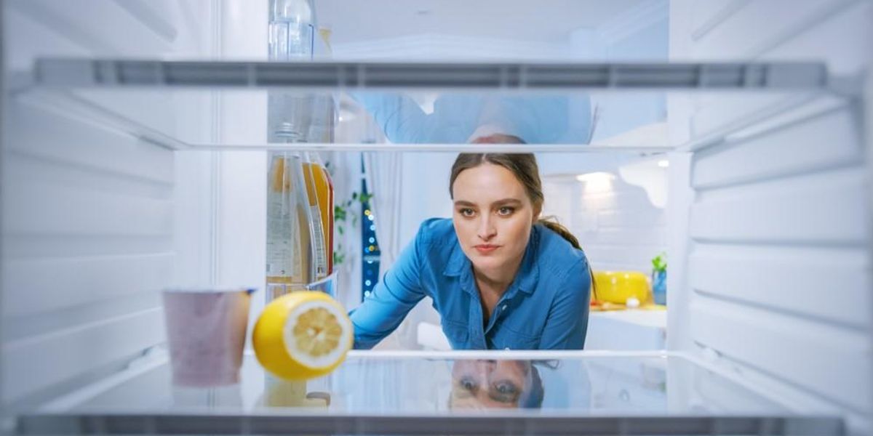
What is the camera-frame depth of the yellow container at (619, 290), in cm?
324.8
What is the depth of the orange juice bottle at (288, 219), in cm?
114.6
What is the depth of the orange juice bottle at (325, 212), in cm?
118.7
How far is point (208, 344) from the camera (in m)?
0.708
